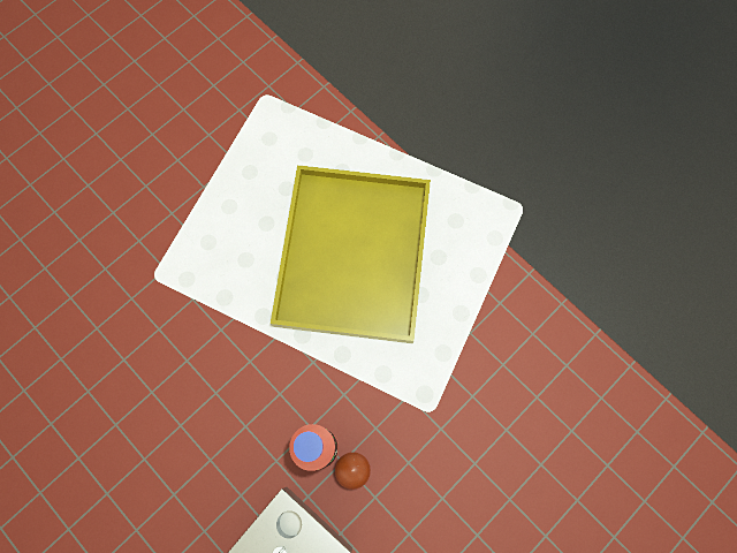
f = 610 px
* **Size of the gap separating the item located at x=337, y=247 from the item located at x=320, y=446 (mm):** 121
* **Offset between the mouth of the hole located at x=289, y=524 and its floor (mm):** 28
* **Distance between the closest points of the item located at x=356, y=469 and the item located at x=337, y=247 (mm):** 145
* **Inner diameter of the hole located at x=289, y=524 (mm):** 29
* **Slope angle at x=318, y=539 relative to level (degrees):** 0
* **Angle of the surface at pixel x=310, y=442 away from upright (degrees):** 90
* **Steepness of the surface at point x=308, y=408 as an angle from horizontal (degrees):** 0
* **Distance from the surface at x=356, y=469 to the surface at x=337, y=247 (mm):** 293
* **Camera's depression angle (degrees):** 74
